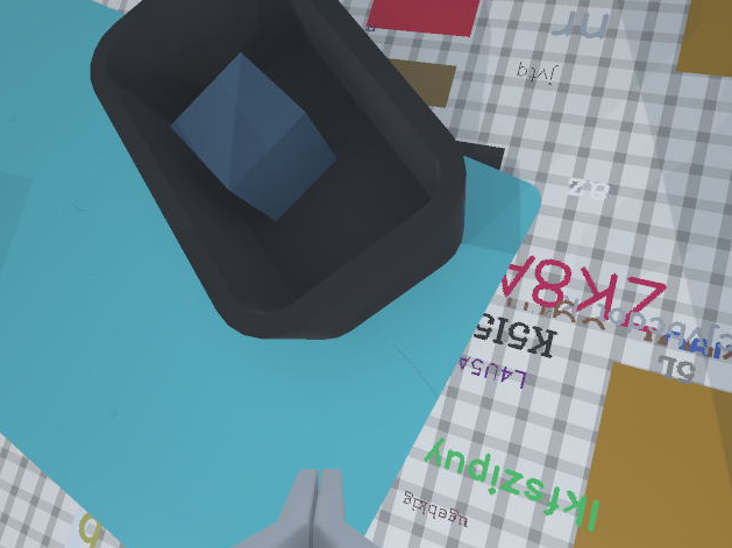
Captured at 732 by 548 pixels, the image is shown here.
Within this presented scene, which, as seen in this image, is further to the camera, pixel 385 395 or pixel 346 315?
pixel 385 395

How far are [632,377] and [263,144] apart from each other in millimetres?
146

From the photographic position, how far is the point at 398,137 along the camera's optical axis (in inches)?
5.53

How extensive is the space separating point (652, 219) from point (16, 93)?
30.8 centimetres

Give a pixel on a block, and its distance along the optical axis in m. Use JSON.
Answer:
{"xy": [255, 139], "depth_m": 0.138}

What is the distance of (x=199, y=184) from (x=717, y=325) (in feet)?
0.603

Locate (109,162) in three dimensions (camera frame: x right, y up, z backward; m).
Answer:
(-0.124, 0.054, -0.200)

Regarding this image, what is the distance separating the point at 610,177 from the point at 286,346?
0.137m

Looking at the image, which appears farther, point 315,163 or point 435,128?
point 315,163

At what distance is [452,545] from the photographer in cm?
14.2

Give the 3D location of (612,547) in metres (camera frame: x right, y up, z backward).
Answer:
(0.079, -0.087, -0.132)

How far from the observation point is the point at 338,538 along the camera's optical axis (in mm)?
78

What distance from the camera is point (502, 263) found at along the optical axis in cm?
15.3

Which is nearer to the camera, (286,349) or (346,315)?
(346,315)

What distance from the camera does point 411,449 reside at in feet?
0.491

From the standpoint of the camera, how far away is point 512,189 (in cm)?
15.6

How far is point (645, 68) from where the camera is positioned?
0.153 metres

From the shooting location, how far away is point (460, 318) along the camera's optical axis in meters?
0.153

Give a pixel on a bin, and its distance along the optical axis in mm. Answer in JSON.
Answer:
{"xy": [335, 206], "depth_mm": 167}
